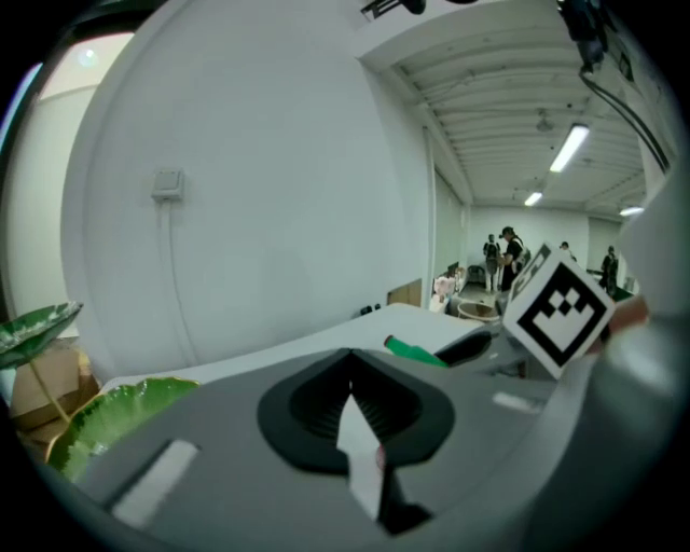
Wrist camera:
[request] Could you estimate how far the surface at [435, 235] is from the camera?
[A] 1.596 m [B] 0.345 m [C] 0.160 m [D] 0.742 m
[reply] A
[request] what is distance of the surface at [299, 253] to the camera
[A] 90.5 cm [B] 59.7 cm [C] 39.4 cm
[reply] B
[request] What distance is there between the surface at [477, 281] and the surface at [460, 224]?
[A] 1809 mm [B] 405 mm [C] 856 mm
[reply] A
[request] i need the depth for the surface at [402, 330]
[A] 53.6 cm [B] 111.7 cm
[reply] A
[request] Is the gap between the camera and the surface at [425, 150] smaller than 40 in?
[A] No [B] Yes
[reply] A
